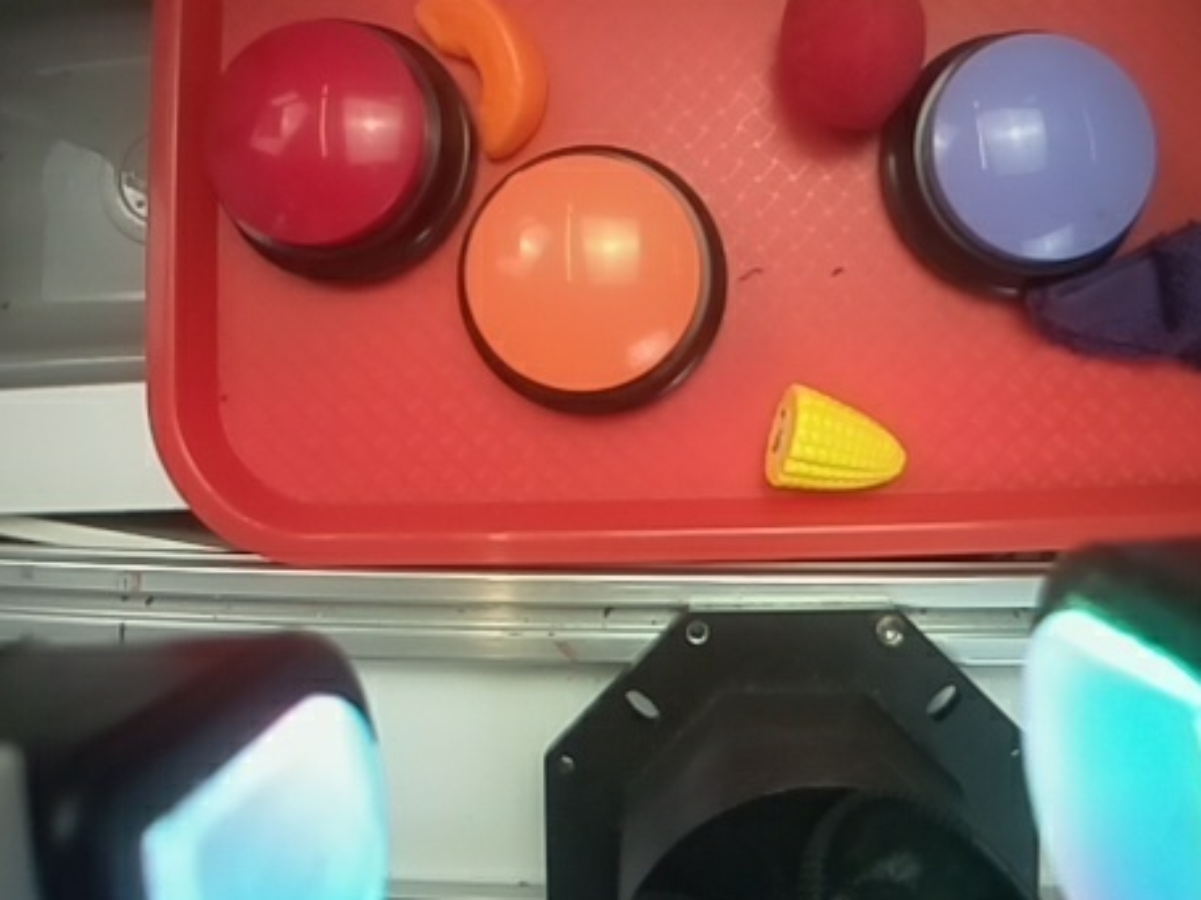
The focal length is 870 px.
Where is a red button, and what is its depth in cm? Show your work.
Location: (325, 130)
Edge pixels: (209, 135), (474, 165)
Size in the image = √((474 - 209)² + (165 - 135)²) = 267 px
True size ≈ 8.1 cm
Distance from the camera = focal length × true size / size in the image = 870 × 8.1 / 267 = 26.4 cm
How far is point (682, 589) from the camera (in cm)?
28.3
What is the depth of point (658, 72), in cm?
29.3
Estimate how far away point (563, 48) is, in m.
0.293
